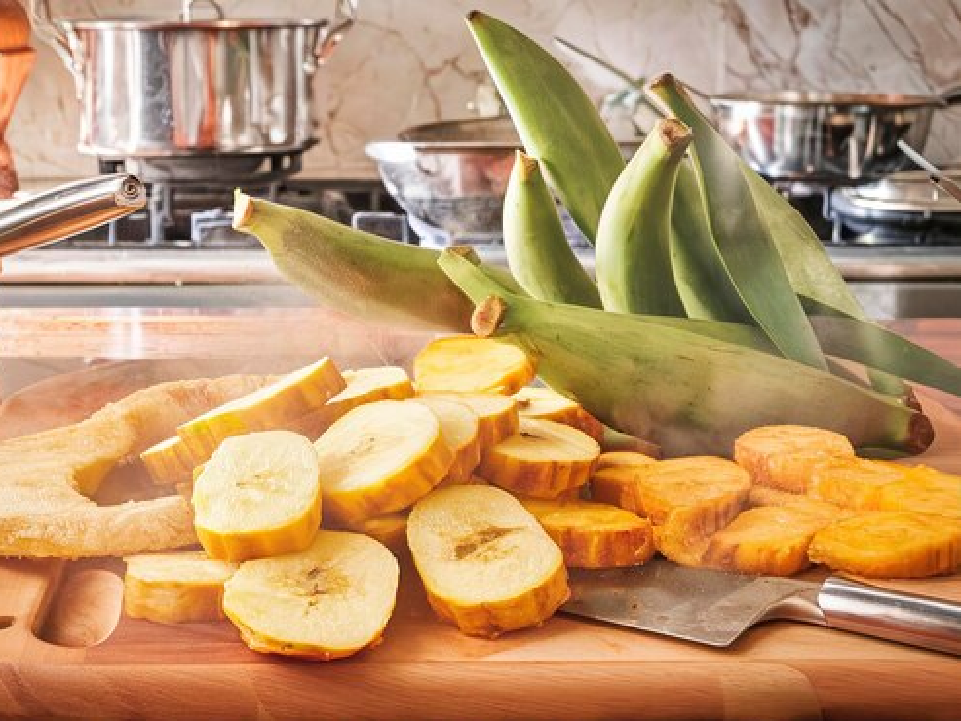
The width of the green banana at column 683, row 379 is 54 mm.
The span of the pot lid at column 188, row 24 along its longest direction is 203 mm.
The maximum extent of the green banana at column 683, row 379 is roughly 238 mm.
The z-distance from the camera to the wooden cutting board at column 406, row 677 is 955 mm.
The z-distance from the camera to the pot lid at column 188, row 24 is 1930 mm.
